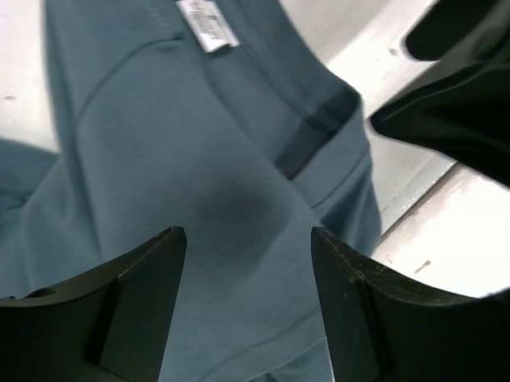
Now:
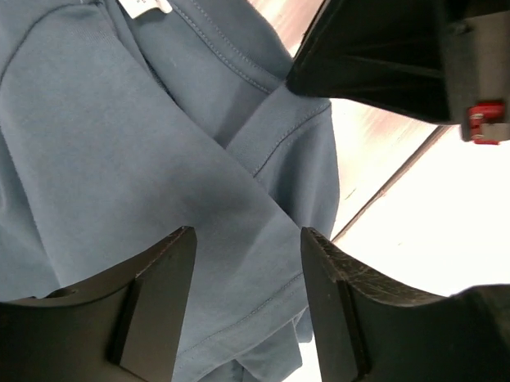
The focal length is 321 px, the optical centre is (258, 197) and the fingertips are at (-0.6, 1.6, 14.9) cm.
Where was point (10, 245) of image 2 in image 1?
[68, 254]
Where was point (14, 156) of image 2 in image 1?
[88, 170]
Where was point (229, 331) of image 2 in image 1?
[267, 345]
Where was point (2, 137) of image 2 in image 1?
[77, 151]
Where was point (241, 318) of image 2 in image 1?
[279, 333]
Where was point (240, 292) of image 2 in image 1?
[280, 307]
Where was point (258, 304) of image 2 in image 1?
[297, 320]
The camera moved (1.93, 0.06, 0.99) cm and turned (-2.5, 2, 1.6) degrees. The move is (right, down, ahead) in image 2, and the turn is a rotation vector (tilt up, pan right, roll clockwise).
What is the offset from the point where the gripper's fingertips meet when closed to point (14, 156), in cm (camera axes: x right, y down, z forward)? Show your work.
Match in image 1: (88, 170)
Lens distortion: small
Without the rotation = (88, 170) rotated by (2.5, -2, -1.6) degrees = (72, 160)
Shift in x = 72 - 14 = 58 px
Pixels from centre = 72 - 258 = -186 px
Depth = (focal length · move right - pixels from centre · move ahead) / shift = (321 · 1.93 - (-186) · 0.99) / 58 = (619.53 - (-184.14)) / 58 = 803.67 / 58 = 13.9 cm
Right of the camera = (x - centre x) · depth / focal length = (14 - 258) · 13.9 / 321 = -10.6 cm
Down from the camera = (y - centre y) · depth / focal length = (156 - 197) · 13.9 / 321 = -1.8 cm
From the fingertips = (right, down, depth) - fingertips = (-10.6, -1.8, 13.9) - (-0.6, 1.6, 14.9) = (-10.0, -3.4, -1.0) cm
Would closing now pinch that exact spot? no
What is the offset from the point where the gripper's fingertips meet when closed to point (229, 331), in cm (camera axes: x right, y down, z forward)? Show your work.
Match in image 1: (267, 345)
Lens distortion: small
Without the rotation = (267, 345) rotated by (2.5, -2, -1.6) degrees = (260, 328)
Shift in x = 260 - 229 = 31 px
Pixels from centre = 260 - 258 = 2 px
Depth = (focal length · move right - pixels from centre · move ahead) / shift = (321 · 1.93 - 2 · 0.99) / 31 = (619.53 - 1.98) / 31 = 617.55 / 31 = 19.9 cm
Right of the camera = (x - centre x) · depth / focal length = (229 - 258) · 19.9 / 321 = -1.8 cm
Down from the camera = (y - centre y) · depth / focal length = (331 - 197) · 19.9 / 321 = 8.3 cm
From the fingertips = (right, down, depth) - fingertips = (-1.8, 8.3, 19.9) - (-0.6, 1.6, 14.9) = (-1.2, 6.7, 5.0) cm
Would closing now pinch that exact spot? no
